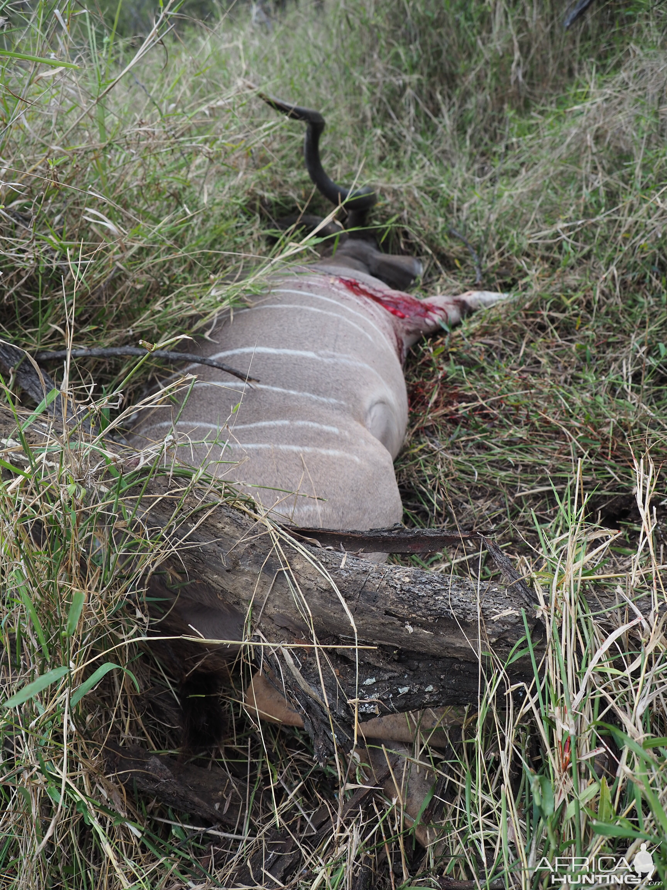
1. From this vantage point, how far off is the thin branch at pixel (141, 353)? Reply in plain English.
The distance from the camera to the thin branch at pixel (141, 353) is 255.5 centimetres.
